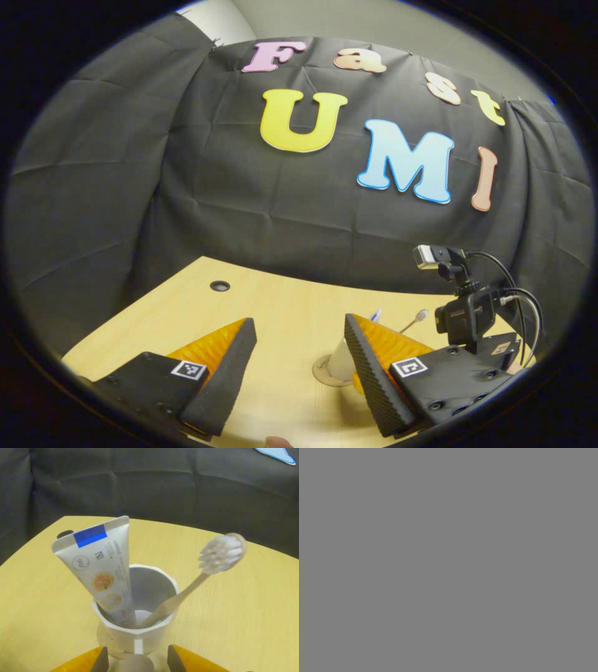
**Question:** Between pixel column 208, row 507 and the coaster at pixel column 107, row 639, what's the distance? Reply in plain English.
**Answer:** Straight-line distance, pixel column 208, row 507 to the coaster at pixel column 107, row 639: 19.6 inches.

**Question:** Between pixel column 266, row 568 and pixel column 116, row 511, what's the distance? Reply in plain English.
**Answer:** Straight-line distance, pixel column 266, row 568 to pixel column 116, row 511: 22.2 inches.

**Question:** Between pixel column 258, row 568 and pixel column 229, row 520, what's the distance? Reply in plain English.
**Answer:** Straight-line distance, pixel column 258, row 568 to pixel column 229, row 520: 8.8 inches.

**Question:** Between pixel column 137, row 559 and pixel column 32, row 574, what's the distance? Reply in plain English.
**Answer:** Straight-line distance, pixel column 137, row 559 to pixel column 32, row 574: 10.3 inches.

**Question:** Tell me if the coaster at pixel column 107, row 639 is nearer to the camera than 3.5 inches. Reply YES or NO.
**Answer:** NO

